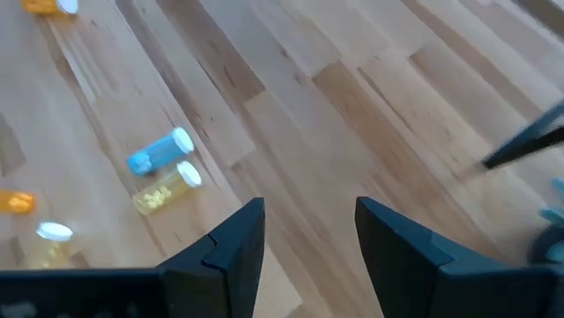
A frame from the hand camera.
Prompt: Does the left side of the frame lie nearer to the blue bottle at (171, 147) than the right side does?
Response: yes

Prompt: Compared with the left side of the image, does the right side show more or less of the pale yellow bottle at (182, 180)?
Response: less

